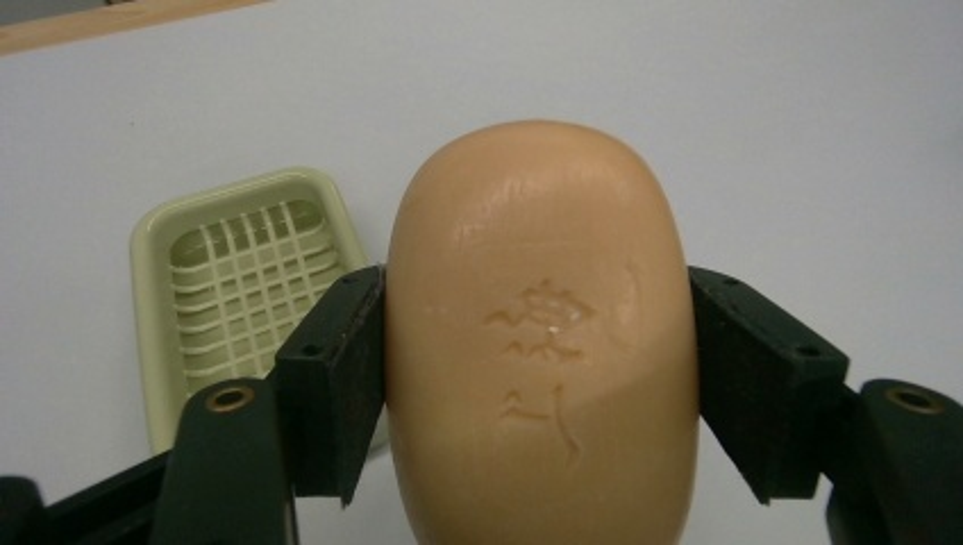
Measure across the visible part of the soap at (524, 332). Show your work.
True span ≈ 5.2 cm
Edges: (387, 332), (693, 332)
Apparent span = 693 − 387 = 306 px
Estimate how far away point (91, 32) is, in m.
0.321
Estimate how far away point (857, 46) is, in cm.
34.1
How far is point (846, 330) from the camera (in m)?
0.225
